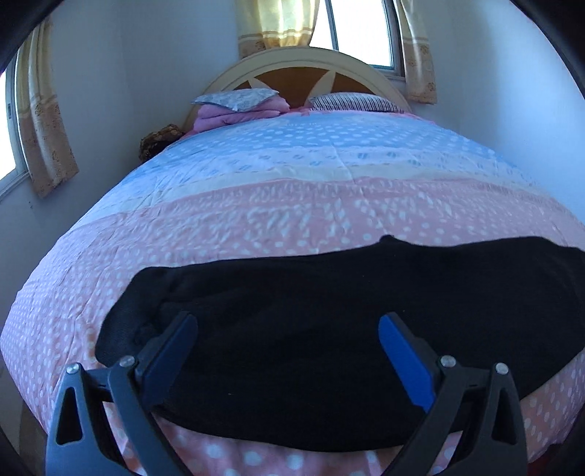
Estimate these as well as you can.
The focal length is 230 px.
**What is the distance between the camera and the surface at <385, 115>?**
About 40.9 in

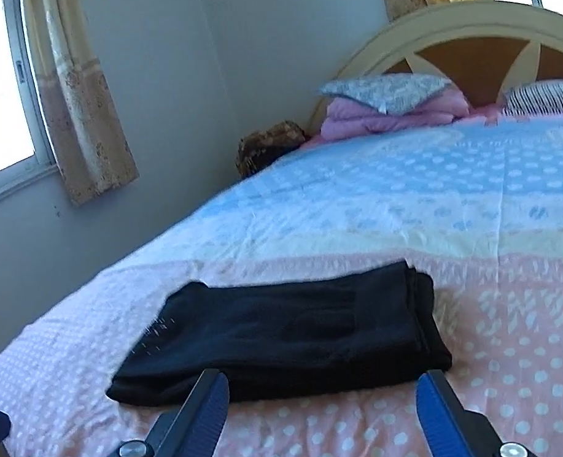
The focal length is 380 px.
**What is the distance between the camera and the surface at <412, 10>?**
About 61.5 in

